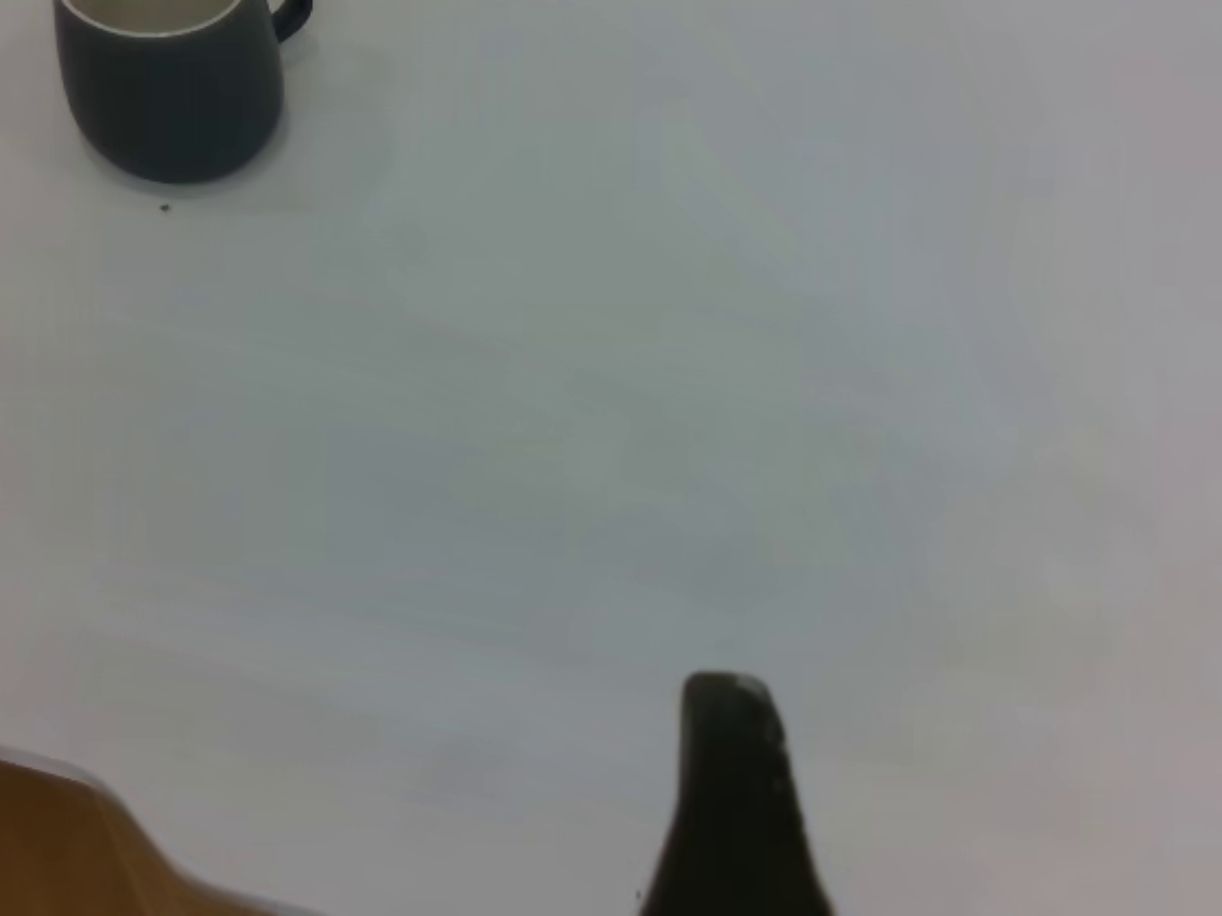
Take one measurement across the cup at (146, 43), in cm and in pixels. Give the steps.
Physical size ~ 9.2 cm
Endpoints: (57, 33), (279, 59)
Size in pixels = sqrt((279 - 57)**2 + (59 - 33)**2) = 224 px
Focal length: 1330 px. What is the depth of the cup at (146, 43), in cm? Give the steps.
Depth = focal length * physical size / size in pixels = 1330 * 9.2 / 224 = 54.6 cm
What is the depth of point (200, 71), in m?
0.550
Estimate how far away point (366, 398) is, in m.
0.546
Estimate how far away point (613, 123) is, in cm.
63.2
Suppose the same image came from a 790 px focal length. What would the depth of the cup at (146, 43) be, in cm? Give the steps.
Depth = focal length * physical size / size in pixels = 790 * 9.2 / 224 = 32.4 cm
